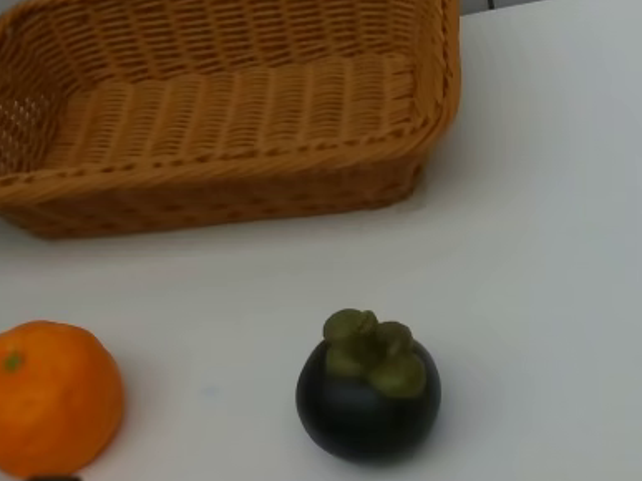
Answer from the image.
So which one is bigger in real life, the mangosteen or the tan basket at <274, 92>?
tan basket

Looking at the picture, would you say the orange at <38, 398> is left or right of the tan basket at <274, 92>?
left

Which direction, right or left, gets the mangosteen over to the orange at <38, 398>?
left

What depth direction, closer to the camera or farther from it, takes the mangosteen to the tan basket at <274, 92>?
farther

